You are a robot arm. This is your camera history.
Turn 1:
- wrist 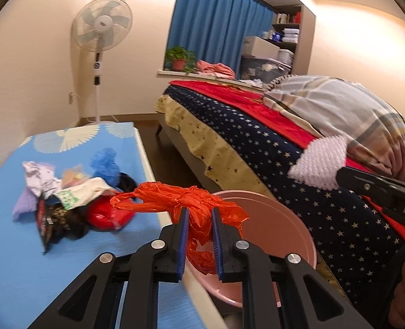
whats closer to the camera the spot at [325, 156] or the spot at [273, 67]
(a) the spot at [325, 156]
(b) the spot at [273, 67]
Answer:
(a) the spot at [325, 156]
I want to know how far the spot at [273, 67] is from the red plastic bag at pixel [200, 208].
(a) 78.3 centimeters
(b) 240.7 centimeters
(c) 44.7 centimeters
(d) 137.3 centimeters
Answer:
(b) 240.7 centimeters
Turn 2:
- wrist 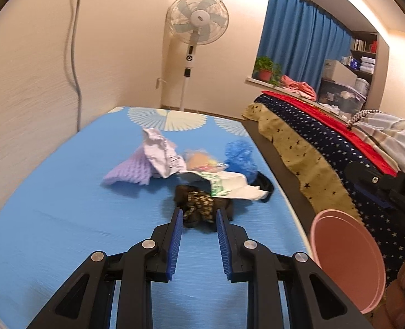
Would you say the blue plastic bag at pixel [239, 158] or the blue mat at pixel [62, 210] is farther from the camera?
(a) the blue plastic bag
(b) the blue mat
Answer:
(a) the blue plastic bag
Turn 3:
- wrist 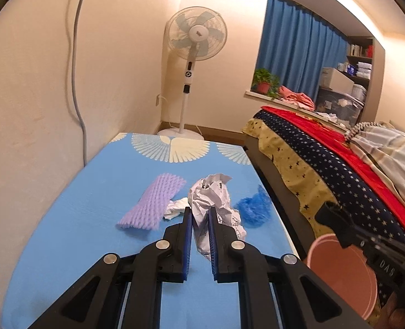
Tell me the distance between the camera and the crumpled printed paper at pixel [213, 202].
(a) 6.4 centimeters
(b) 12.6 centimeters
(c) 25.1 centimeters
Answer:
(b) 12.6 centimeters
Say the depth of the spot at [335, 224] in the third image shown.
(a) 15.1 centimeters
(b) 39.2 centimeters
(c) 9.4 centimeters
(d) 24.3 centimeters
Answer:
(a) 15.1 centimeters
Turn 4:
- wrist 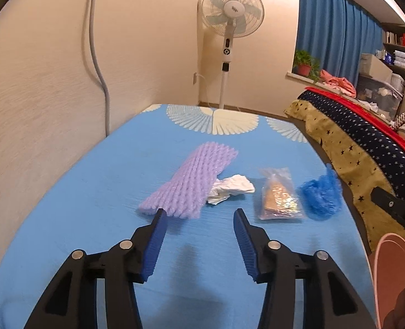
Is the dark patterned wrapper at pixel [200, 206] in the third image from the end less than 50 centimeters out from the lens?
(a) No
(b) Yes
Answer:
(b) Yes
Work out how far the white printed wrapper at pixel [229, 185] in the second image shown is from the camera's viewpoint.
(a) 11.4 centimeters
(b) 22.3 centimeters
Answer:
(b) 22.3 centimeters
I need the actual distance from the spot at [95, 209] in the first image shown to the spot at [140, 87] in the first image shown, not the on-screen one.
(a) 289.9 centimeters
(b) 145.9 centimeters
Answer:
(b) 145.9 centimeters
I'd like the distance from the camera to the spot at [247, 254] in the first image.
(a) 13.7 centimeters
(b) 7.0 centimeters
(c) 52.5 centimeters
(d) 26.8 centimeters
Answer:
(b) 7.0 centimeters
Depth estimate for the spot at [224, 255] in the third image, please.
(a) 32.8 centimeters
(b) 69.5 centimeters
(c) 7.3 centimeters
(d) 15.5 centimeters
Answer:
(c) 7.3 centimeters
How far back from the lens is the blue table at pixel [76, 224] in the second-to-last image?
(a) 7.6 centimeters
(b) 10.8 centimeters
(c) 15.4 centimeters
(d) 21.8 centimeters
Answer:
(d) 21.8 centimeters
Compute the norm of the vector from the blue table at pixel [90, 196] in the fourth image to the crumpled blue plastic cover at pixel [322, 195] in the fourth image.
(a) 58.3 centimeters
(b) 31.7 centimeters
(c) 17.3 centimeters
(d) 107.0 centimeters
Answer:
(b) 31.7 centimeters
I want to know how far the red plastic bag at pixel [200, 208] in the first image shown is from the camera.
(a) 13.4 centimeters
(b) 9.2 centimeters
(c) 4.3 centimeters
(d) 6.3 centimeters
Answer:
(a) 13.4 centimeters
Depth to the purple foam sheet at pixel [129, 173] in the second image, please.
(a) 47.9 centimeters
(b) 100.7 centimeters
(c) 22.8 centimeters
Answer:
(c) 22.8 centimeters
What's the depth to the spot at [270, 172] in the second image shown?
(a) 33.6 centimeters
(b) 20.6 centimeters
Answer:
(a) 33.6 centimeters
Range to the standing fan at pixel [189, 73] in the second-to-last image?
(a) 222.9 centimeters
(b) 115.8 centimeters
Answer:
(b) 115.8 centimeters
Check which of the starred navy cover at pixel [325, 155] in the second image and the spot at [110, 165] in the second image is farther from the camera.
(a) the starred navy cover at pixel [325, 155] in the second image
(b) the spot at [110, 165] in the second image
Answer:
(a) the starred navy cover at pixel [325, 155] in the second image
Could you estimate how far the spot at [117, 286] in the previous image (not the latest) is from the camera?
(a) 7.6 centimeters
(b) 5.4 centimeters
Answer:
(b) 5.4 centimeters
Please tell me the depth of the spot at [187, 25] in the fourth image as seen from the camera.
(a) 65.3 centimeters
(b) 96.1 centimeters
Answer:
(a) 65.3 centimeters
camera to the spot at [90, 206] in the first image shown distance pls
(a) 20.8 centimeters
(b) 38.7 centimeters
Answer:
(a) 20.8 centimeters
